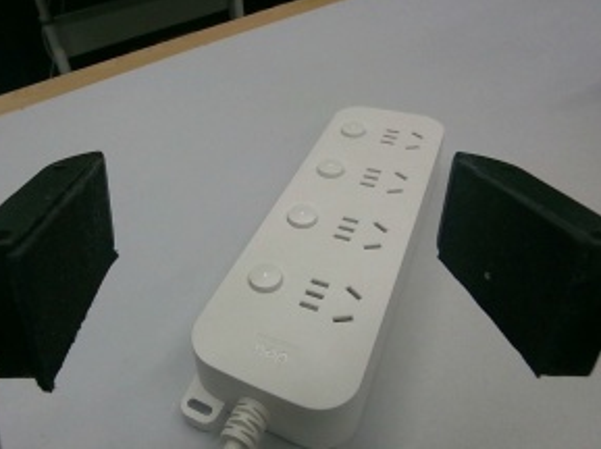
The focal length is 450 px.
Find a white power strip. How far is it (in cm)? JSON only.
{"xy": [290, 329], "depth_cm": 17.9}
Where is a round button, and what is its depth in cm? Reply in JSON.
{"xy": [265, 277], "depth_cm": 19.8}
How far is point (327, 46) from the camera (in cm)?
46.8
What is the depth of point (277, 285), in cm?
19.4
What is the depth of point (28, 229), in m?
0.073
